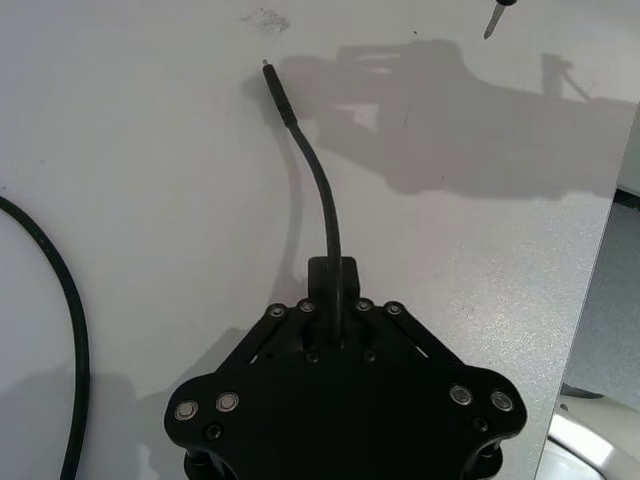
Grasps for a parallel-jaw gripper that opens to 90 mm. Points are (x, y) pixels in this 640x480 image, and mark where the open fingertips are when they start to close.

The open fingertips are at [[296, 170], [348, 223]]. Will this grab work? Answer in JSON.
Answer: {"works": false, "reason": "slips"}

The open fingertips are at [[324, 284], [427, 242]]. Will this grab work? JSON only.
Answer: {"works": false, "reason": "misses"}

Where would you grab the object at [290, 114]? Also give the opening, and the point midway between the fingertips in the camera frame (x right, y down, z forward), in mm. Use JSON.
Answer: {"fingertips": [[268, 181], [368, 195]], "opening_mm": 48, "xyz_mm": [-1, -26, 187]}

